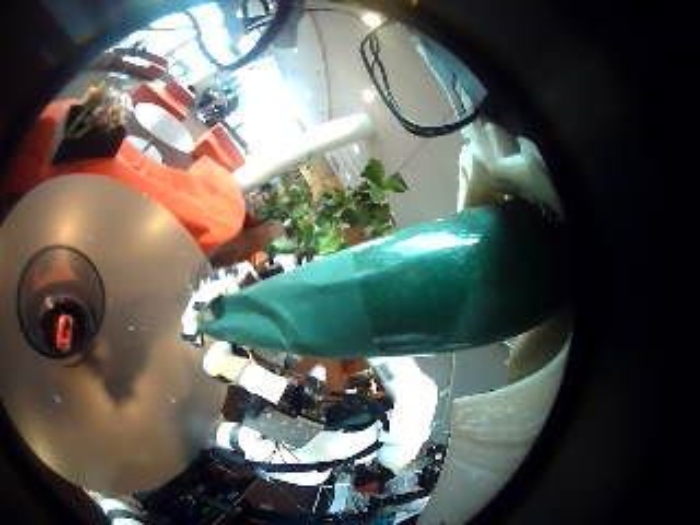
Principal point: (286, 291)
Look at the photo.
**Out of the spot at pixel (390, 189) and the spot at pixel (189, 425), which one is the farther away?**
the spot at pixel (390, 189)

**which is nearer, the spot at pixel (311, 169) or the spot at pixel (388, 184)**
the spot at pixel (388, 184)

**is the spot at pixel (191, 189) closer than 200 cm to the camera**
yep

